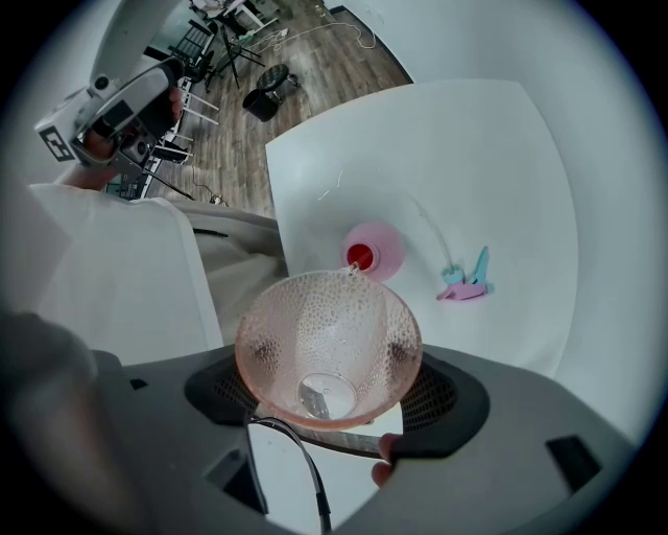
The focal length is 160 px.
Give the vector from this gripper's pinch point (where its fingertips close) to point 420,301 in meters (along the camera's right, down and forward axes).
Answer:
(0.157, 0.008, 0.137)

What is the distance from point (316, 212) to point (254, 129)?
1837 mm

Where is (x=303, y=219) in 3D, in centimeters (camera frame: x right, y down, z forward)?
(-5.5, -8.9, 30.4)

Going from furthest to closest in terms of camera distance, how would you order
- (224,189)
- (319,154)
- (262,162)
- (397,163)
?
(224,189) → (262,162) → (319,154) → (397,163)

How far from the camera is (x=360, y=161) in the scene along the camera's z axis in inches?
9.75

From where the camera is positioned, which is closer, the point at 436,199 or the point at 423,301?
the point at 436,199

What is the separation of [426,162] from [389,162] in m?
0.061

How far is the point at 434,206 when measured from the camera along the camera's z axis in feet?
0.709

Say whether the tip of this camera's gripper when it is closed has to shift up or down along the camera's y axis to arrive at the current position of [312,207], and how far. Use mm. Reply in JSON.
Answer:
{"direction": "up", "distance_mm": 164}

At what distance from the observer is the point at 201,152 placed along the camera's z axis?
166.4 cm

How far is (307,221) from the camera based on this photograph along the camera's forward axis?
301mm

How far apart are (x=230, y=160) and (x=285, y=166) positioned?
1.845 meters

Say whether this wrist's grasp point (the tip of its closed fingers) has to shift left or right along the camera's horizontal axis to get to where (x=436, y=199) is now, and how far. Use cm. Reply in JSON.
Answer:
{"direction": "right", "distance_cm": 17.4}

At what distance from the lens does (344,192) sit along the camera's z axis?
0.875 feet

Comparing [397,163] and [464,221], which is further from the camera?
[397,163]

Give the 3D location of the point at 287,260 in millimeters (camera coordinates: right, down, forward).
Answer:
(-92, -10, 329)

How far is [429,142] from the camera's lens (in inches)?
7.87

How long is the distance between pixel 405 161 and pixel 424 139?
0.055 m

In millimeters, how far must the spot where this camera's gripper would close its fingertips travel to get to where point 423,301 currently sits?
211

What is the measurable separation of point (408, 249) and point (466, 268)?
3.94 inches

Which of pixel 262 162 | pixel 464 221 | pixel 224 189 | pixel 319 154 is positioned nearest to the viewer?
pixel 464 221

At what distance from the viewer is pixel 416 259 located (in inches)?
9.36

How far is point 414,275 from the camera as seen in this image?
0.794 ft

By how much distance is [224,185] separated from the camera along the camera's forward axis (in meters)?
1.510

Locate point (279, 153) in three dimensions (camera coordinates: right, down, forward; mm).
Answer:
(-117, -253, 306)

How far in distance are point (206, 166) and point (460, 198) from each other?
2704 millimetres

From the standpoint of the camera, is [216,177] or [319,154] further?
[216,177]
